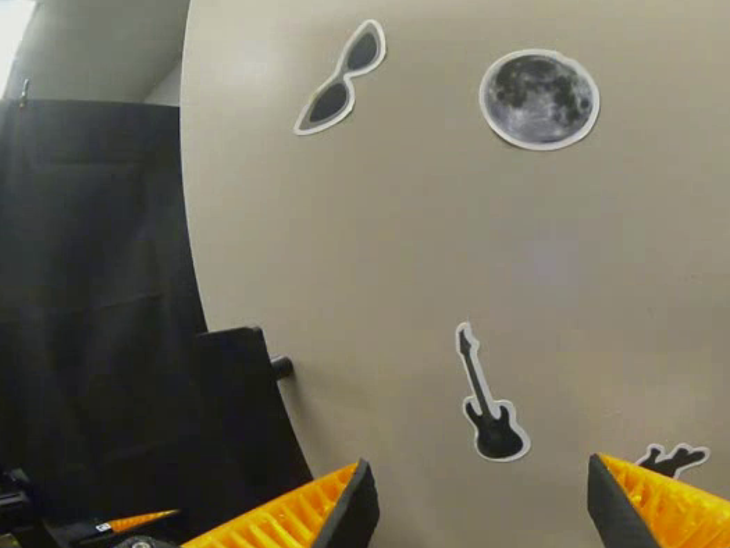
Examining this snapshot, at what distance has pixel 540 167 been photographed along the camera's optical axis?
0.538ft

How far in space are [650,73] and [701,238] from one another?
0.249 feet

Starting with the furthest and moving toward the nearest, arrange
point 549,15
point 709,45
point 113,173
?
1. point 113,173
2. point 549,15
3. point 709,45

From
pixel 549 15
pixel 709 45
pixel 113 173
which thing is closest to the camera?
pixel 709 45

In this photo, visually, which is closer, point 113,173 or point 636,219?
point 636,219

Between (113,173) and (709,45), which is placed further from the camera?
(113,173)

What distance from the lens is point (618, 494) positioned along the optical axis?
10.1 centimetres

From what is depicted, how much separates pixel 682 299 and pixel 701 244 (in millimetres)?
25

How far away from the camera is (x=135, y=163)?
2.985 feet

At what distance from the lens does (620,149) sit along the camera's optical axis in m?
0.140

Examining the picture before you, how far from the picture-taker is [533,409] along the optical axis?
17.6cm

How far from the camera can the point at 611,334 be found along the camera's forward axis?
0.151 meters

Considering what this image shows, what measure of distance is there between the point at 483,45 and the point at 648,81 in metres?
0.079

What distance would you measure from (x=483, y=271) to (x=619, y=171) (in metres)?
0.075

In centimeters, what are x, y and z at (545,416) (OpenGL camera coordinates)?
(7.5, -7.2, -17.3)

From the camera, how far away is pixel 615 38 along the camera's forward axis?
134mm

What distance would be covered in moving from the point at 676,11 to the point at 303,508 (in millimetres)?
245

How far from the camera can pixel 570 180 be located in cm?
15.6

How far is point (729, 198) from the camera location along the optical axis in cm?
11.6

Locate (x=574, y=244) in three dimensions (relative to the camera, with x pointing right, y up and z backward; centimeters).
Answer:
(8.1, 1.3, -15.8)

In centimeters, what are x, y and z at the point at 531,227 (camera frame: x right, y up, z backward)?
(6.7, 2.1, -16.9)

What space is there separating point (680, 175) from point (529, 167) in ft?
0.203

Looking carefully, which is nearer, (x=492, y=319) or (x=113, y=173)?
(x=492, y=319)
